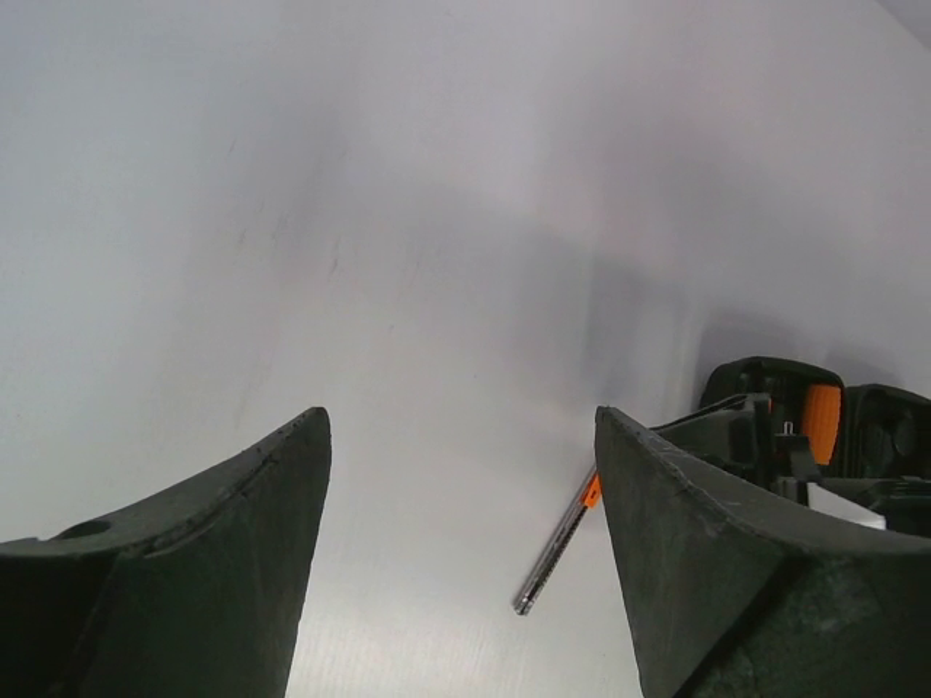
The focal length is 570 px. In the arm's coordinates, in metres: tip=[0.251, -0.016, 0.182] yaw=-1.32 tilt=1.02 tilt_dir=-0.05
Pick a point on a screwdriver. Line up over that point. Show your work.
Screwdriver: pixel (528, 599)
Where the gripper would land: (326, 407)
Offset right in the picture ≈ 0.126 m
Offset up in the picture ≈ -0.122 m
Picture right, in the arm's axes = (cos(yaw), sin(yaw)) = (cos(-1.32), sin(-1.32)) = (0.248, -0.969)
Picture up, in the arm's axes = (-sin(yaw), cos(yaw)) = (0.969, 0.248)
Move = offset right · picture right + offset up · picture up = 0.126 · (0.248, -0.969) + (-0.122) · (0.969, 0.248) = (-0.087, -0.152) m
New position = tip + move = (0.251, -0.016) + (-0.087, -0.152) = (0.164, -0.168) m
Length of the move = √((-0.087)² + (-0.152)²) = 0.175 m
Lined up before moving (within 0.02 m)? 0.175 ≥ 0.02, so no
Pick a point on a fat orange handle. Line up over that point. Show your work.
Fat orange handle: pixel (822, 400)
Where the gripper would land: (326, 407)
Offset right in the picture ≈ 0.380 m
Offset up in the picture ≈ -0.001 m
Picture right, in the arm's axes = (cos(yaw), sin(yaw)) = (cos(-1.32), sin(-1.32)) = (0.248, -0.969)
Picture up, in the arm's axes = (-sin(yaw), cos(yaw)) = (0.969, 0.248)
Move = offset right · picture right + offset up · picture up = 0.380 · (0.248, -0.969) + (-0.001) · (0.969, 0.248) = (0.093, -0.368) m
New position = tip + move = (0.251, -0.016) + (0.093, -0.368) = (0.344, -0.384) m
Length of the move = √(0.093² + (-0.368)²) = 0.380 m
Lined up before moving (within 0.02 m)? 0.380 ≥ 0.02, so no
